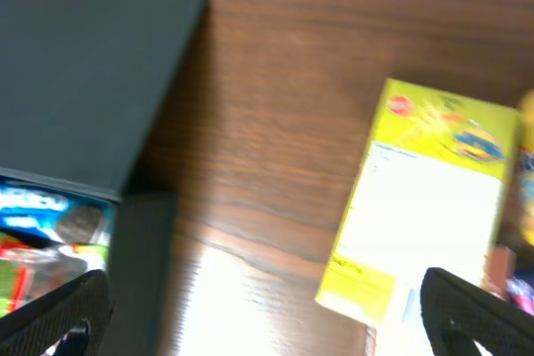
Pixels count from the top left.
> Which way, right or left, should a helper shove the lid at [61, 64], as seen by the camera, so the gap between it and the gripper shrinks? Format: JSON
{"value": "right"}
> If a printer prints this photo starting from its top edge, which of the green packet at [7, 272] or the Oreo packet at [16, 206] gets printed first? Format: JSON
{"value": "the Oreo packet"}
